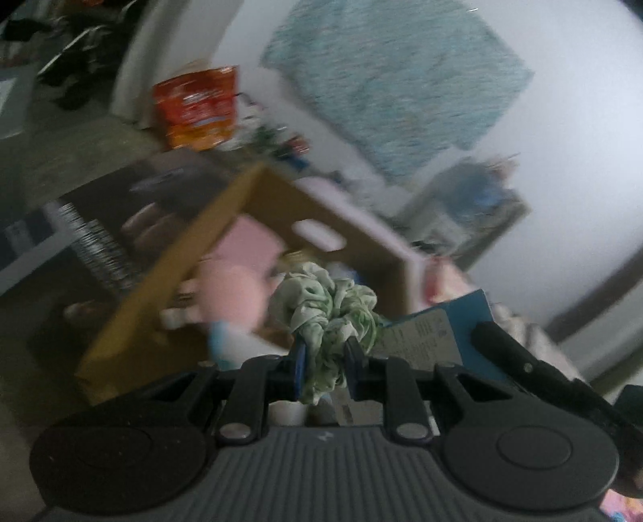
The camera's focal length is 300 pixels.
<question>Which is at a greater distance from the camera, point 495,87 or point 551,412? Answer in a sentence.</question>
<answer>The farther one is point 495,87.</answer>
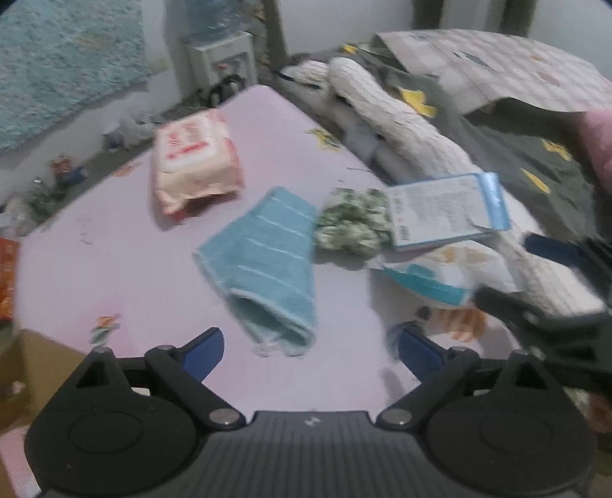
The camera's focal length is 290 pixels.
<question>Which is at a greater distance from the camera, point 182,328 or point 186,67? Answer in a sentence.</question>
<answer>The farther one is point 186,67.</answer>
